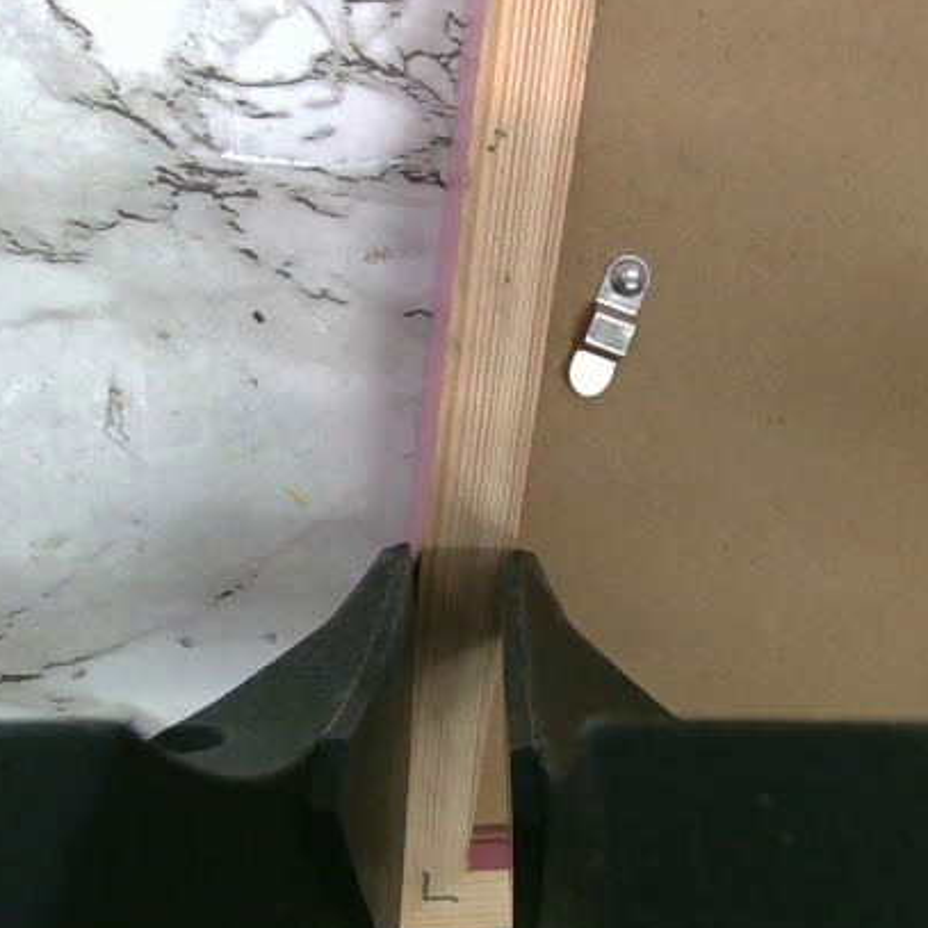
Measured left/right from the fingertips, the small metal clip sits 1.1 inches to the right.
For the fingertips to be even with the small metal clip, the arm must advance 1.5 inches.
